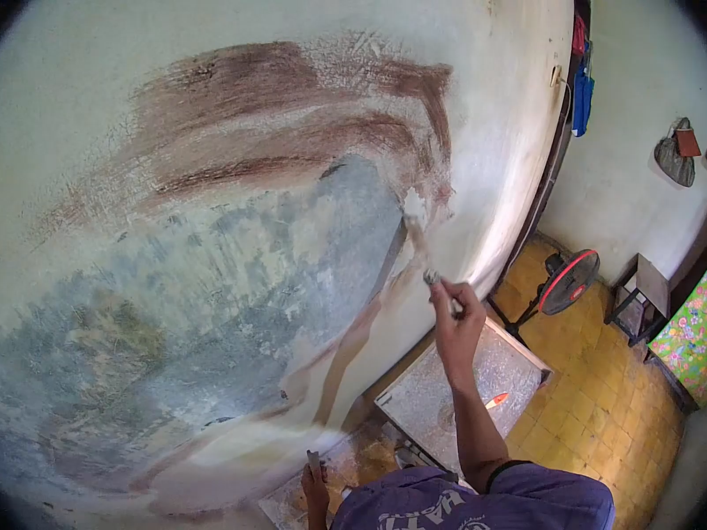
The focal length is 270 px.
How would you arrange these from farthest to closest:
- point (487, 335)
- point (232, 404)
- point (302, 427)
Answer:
point (487, 335) → point (302, 427) → point (232, 404)

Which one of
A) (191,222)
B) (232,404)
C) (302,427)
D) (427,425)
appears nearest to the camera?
(191,222)

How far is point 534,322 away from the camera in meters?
1.626

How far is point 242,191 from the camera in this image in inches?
7.74

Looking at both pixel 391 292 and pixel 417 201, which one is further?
pixel 391 292

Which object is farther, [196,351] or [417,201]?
[417,201]

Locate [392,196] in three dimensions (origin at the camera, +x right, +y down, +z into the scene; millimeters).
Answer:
(51, -89, 341)

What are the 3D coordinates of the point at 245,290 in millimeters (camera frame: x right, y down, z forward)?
(-109, 25, 257)

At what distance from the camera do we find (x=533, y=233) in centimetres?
209.8

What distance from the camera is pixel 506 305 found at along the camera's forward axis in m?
1.741

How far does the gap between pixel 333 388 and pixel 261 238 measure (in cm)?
49.8

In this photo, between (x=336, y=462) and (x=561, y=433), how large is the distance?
1.436 metres

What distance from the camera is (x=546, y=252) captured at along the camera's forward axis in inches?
78.21

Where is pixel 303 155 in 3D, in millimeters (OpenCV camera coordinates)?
(-43, -93, 216)

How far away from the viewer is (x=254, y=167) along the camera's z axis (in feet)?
0.630

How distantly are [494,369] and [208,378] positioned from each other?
0.916 metres

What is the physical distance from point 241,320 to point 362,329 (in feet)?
0.964

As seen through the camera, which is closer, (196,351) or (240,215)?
(240,215)

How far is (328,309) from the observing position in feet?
1.287

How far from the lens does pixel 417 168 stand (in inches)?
13.47

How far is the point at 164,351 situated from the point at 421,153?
381 millimetres

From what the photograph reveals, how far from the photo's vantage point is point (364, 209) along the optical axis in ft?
1.042

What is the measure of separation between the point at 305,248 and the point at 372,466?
4.717 feet
